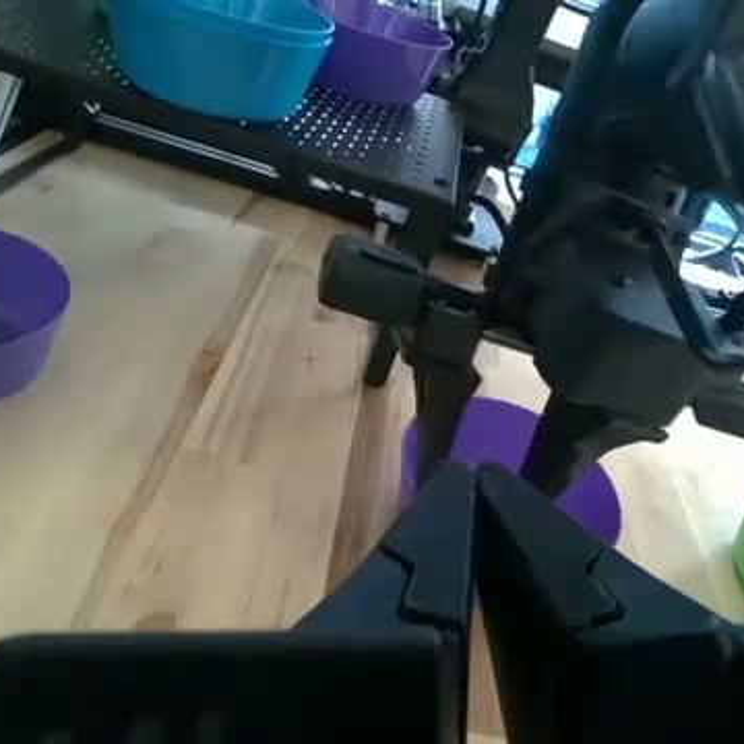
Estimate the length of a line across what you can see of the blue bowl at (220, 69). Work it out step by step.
Real size ≈ 9.7 cm
Edge pixels: (115, 41), (308, 84)
Size in the image = √((308 - 115)² + (84 - 41)²) = 198 px
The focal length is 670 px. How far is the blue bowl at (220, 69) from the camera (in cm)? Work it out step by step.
Depth = focal length · real size / size in the image = 670 · 9.7 / 198 = 32.8 cm
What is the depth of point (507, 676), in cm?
8.1
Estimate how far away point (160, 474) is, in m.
0.328
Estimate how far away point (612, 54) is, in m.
0.202
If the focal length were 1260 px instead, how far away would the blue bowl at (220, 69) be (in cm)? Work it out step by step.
Depth = focal length · real size / size in the image = 1260 · 9.7 / 198 = 61.7 cm
